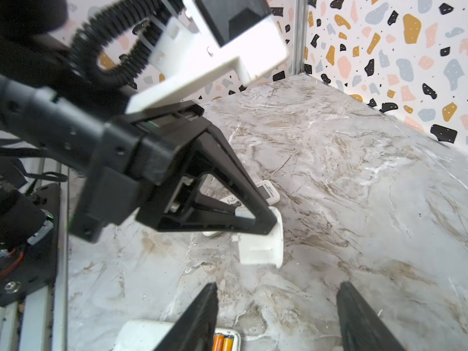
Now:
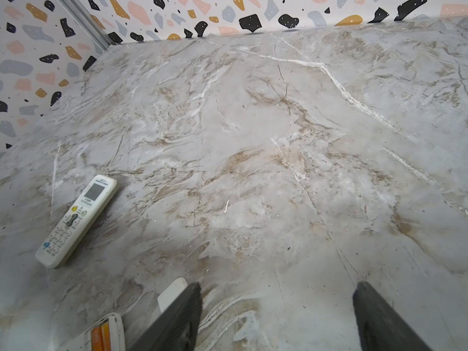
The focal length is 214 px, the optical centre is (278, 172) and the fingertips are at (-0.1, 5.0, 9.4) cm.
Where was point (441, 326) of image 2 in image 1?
out of view
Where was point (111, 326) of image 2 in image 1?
[234, 348]
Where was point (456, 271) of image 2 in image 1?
out of view
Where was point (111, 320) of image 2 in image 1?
[235, 341]
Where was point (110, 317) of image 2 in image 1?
[235, 337]
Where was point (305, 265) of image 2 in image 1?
out of view
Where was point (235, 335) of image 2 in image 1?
out of view
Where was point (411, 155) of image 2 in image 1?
out of view
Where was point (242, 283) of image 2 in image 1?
out of view
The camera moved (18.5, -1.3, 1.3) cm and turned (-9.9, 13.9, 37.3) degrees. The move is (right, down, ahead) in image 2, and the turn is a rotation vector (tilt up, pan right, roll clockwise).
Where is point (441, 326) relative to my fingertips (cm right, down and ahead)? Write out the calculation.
Same point in image 1: out of view, so can't triangulate
Estimated depth: about 18.3 cm
Right of the camera: about 14.0 cm
Down from the camera: about 12.4 cm
From the fingertips = (right, down, depth) - fingertips = (14.0, 12.4, 18.3) - (-0.1, 5.0, 9.4) = (14.1, 7.4, 8.9) cm
Between the fingers? no
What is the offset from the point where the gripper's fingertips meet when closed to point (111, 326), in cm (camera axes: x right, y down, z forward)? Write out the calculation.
Same point in image 1: (234, 348)
Lens distortion: small
Without the rotation = (234, 348) rotated by (9.9, -13.9, -37.3) degrees = (286, 304)
Parallax in x = 286 - 111 = 175 px
Pixels from centre = 286 - 278 = 8 px
Depth = (focal length * move right - pixels from centre * move ahead) / parallax = (214 * 18.5 - 8 * 1.3) / 175 = (3959 - 10.4) / 175 = 3948.6 / 175 = 22.6 cm
Right of the camera: about -17.7 cm
Down from the camera: about 15.3 cm
From the fingertips = (right, down, depth) - fingertips = (-17.7, 15.3, 22.6) - (-0.1, 5.0, 9.4) = (-17.6, 10.3, 13.2) cm
Between the fingers? no
